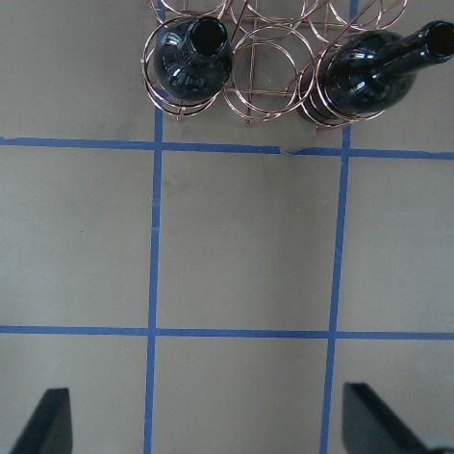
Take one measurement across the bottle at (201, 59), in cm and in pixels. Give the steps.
Physical span: about 6.9 cm
Opposite edges: (154, 59), (231, 59)
Span in pixels = 231 - 154 = 77 px
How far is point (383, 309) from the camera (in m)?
0.584
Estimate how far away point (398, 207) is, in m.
0.571
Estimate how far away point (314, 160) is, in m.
0.561
